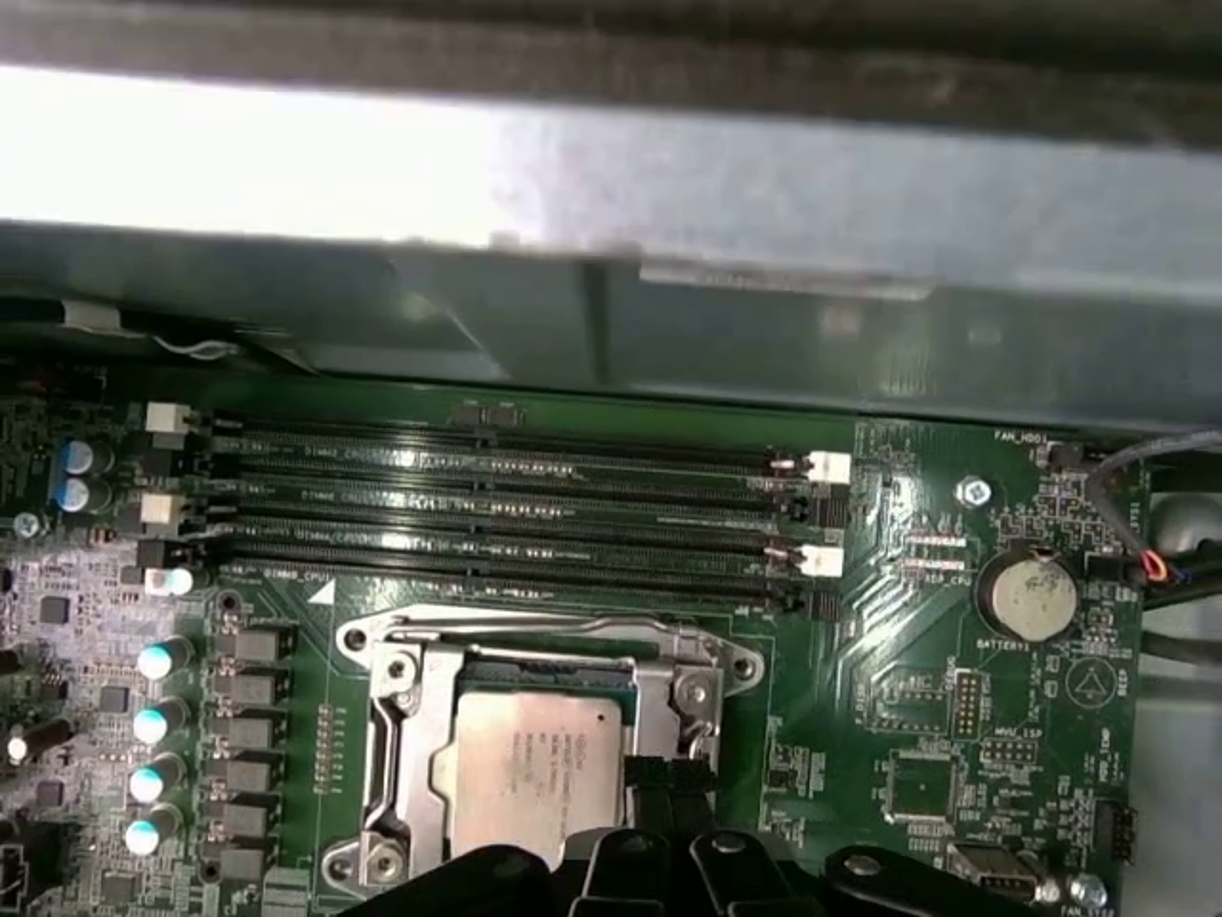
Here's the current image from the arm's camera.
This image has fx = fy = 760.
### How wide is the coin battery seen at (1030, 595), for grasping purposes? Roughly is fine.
It measures about 1in.

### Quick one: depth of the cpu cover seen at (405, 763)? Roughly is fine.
About 7in.

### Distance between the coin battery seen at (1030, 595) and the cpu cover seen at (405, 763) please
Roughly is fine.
About 6in.

